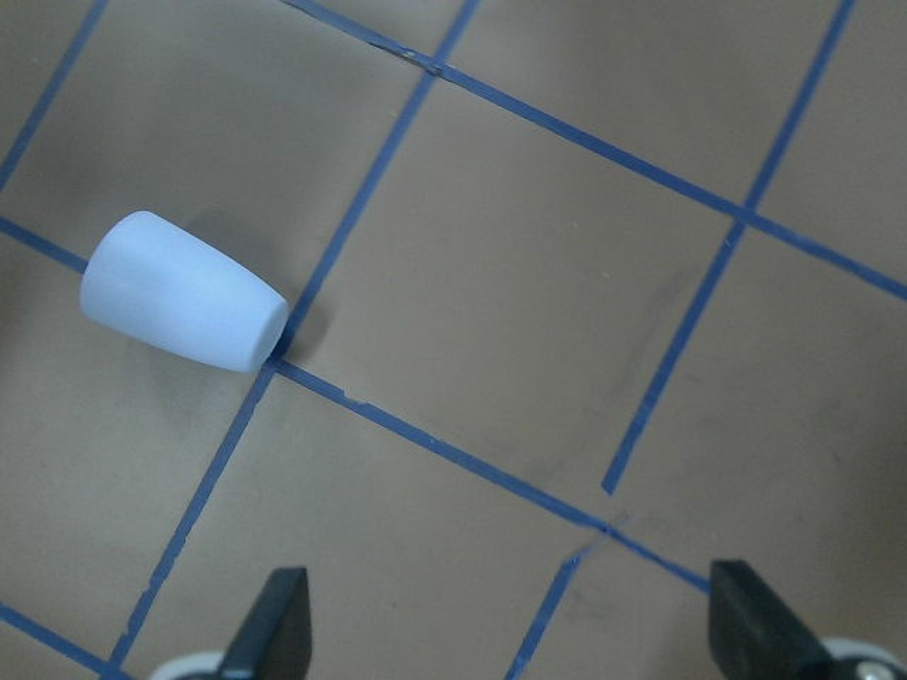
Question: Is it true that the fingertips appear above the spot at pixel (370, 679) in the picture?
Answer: Yes

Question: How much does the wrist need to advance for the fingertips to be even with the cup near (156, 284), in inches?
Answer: Around 10.0 in

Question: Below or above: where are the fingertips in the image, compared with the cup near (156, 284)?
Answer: Below

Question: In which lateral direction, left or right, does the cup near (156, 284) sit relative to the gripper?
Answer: Left

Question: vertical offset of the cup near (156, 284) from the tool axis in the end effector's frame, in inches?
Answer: Up: 2.7 in

